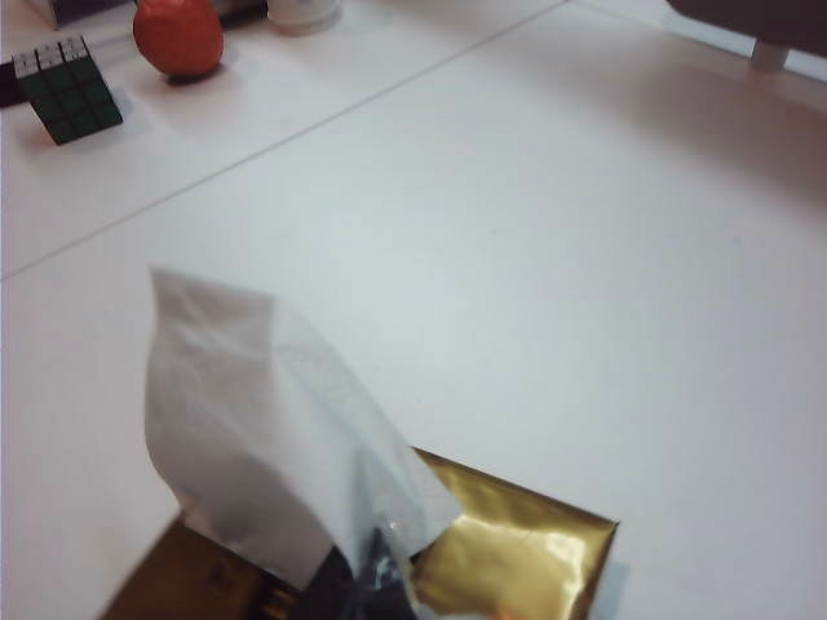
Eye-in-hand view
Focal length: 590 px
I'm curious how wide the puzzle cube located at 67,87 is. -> 5.9 centimeters
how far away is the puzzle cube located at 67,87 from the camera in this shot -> 46.8 centimeters
